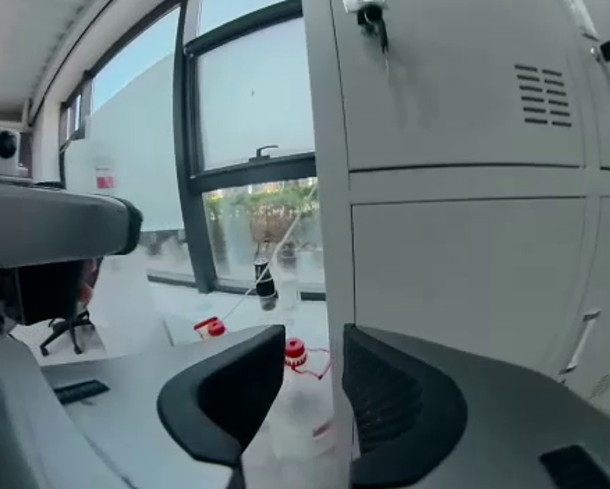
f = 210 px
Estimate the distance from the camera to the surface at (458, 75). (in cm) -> 12.3
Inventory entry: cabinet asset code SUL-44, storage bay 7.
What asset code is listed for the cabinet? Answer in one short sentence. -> The cabinet's asset code is SUL-44.
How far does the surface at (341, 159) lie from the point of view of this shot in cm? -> 17.6
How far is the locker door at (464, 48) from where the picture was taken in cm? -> 11.2
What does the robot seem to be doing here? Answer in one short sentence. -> It seems to be reaching its gripper toward something with a red cap beside a cabinet.
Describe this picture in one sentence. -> A dark two-jawed gripper is held in front of a light grey cabinet, with dark-framed windows, red-capped items and a wheeled chair base to the left.
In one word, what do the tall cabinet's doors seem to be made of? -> Metal
